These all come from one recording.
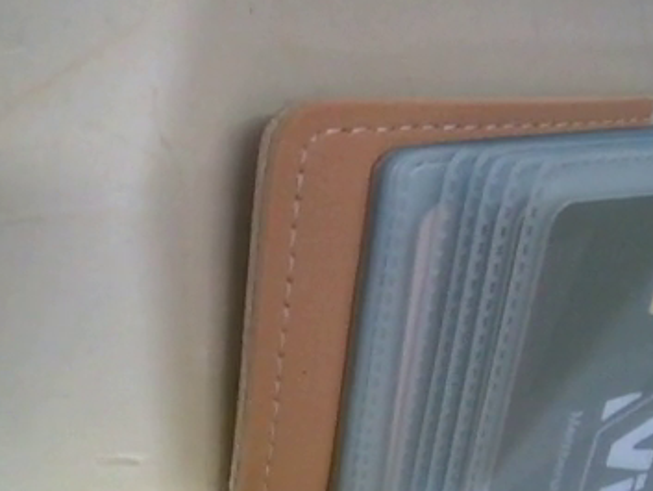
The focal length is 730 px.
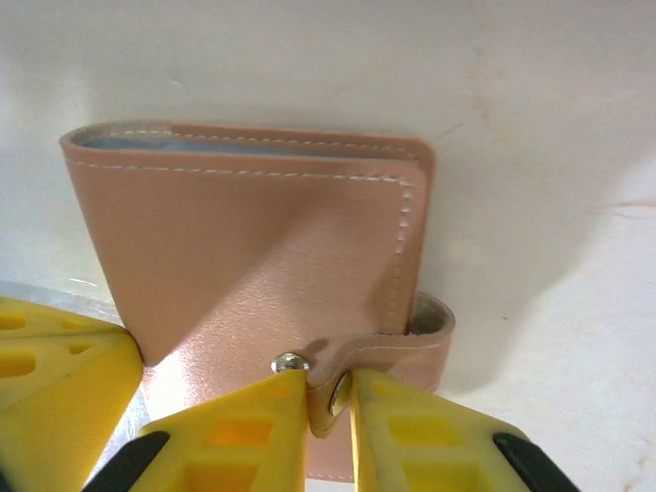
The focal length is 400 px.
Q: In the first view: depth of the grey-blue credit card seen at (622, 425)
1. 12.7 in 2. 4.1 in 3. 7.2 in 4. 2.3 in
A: 2
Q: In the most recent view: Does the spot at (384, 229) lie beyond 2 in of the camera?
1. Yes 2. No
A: 1
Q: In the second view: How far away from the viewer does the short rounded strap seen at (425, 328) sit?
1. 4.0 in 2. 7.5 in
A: 1
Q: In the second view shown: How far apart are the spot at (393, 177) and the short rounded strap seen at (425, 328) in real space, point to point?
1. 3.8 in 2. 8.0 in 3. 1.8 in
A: 3
